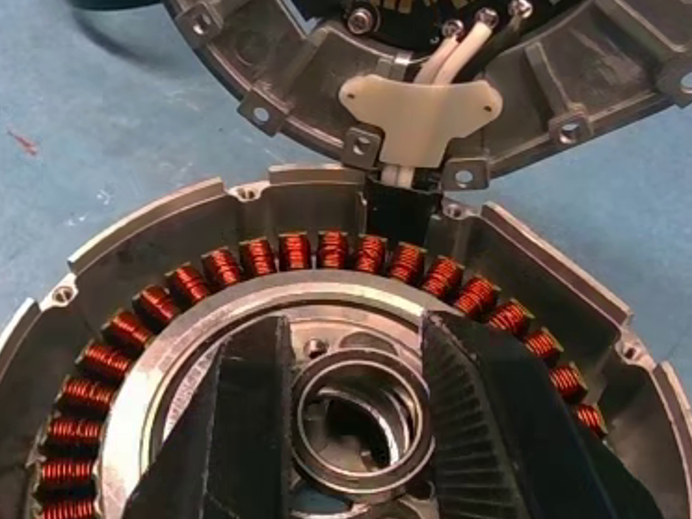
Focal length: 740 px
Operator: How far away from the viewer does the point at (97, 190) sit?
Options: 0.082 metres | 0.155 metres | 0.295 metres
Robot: 0.155 metres
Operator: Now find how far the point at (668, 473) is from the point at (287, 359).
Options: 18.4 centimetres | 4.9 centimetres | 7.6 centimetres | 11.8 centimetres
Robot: 4.9 centimetres
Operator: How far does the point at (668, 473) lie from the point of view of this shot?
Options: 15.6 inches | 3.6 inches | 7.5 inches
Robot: 3.6 inches
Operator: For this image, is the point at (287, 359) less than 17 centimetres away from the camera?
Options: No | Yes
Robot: Yes
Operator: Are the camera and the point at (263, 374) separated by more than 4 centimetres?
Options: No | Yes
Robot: Yes
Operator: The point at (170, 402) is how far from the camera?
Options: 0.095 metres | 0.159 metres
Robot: 0.095 metres
